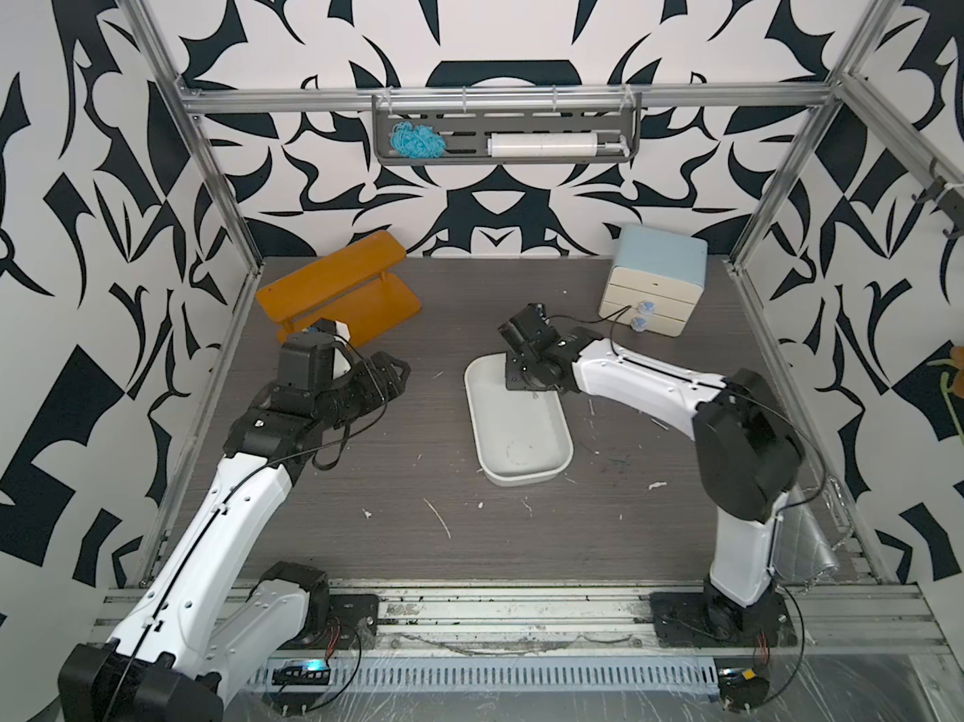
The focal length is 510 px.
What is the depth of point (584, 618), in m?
0.76
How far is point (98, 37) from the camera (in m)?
0.78
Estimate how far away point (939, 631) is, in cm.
74.5
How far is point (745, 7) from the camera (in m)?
0.84
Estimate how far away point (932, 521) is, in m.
0.75
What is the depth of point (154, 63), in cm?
86.8
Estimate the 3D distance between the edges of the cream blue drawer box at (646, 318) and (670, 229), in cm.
19.5
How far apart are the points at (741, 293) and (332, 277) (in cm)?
92.8
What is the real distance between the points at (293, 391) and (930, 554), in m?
0.94
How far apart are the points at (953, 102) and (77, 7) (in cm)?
127.1
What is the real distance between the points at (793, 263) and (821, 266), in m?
0.07
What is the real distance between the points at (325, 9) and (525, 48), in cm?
33.9
